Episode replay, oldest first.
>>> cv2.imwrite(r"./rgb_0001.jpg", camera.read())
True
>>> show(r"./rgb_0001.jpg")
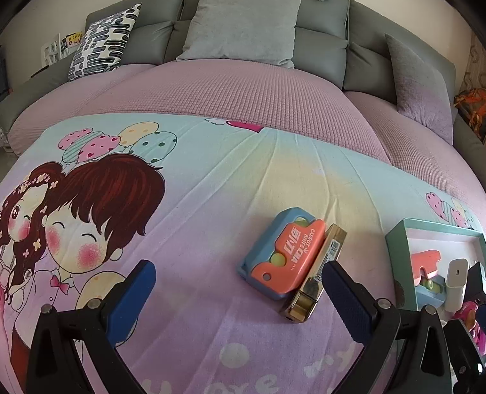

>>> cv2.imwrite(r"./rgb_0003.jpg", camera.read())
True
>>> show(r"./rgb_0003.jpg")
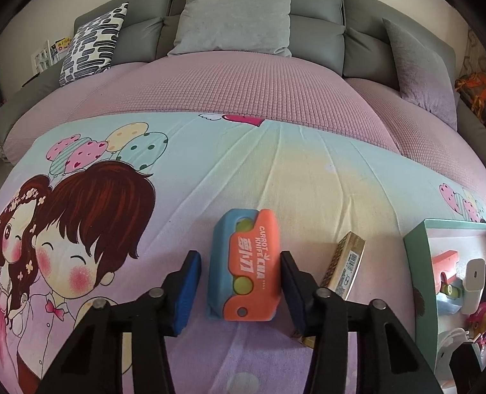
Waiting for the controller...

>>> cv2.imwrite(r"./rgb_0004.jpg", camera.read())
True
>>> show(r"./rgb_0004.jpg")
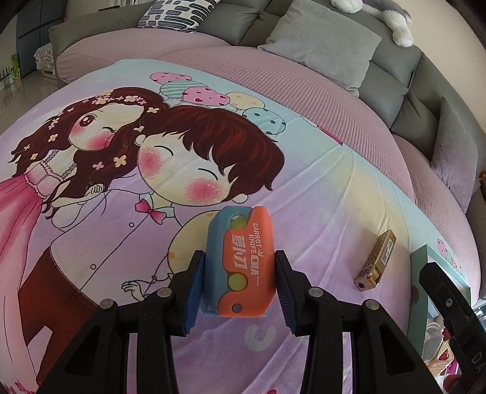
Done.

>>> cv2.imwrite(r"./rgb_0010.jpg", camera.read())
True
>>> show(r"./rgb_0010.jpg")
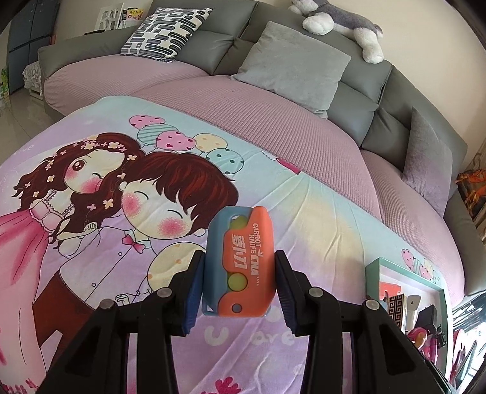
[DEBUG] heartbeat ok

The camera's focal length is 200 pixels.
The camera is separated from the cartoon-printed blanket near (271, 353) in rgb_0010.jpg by 0.14 m.
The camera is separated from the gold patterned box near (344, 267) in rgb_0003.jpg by 0.11 m.
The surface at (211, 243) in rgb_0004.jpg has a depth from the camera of 0.11 m.
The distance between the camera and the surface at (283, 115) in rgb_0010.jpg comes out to 0.53 m.
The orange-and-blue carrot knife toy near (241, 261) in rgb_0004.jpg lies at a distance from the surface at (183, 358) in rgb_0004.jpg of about 0.07 m.
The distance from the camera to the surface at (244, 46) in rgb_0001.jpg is 0.51 m.
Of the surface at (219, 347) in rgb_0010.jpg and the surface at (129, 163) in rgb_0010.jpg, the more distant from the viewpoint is the surface at (129, 163) in rgb_0010.jpg.
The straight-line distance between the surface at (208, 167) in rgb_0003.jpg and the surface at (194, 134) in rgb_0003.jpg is 0.06 m.
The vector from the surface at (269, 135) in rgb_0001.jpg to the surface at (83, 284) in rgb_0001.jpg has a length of 0.26 m.
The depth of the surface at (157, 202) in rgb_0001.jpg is 0.16 m.
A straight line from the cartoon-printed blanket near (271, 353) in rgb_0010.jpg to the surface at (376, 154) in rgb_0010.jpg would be 0.96 m long.
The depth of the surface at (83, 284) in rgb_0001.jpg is 0.11 m.
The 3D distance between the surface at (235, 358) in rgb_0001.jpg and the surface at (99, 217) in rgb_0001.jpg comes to 0.16 m.
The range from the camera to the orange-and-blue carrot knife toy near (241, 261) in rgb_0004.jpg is 0.10 m.
